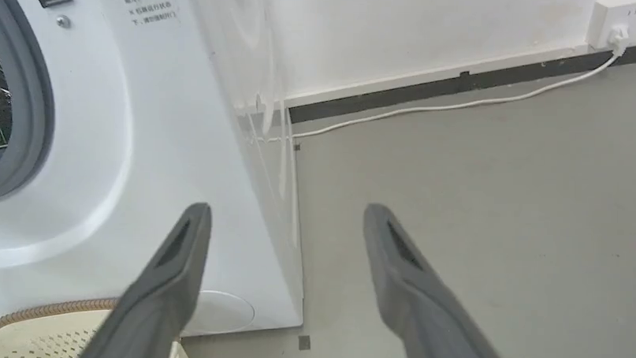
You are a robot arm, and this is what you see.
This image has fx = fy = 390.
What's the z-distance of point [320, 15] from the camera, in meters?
roughly 0.781 m
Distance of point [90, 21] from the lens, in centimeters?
roughly 25.7 cm
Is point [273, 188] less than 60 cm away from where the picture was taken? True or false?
true
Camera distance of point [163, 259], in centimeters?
roughly 8.7 cm
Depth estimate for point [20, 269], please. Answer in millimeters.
roughly 403 mm
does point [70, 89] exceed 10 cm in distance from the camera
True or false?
true
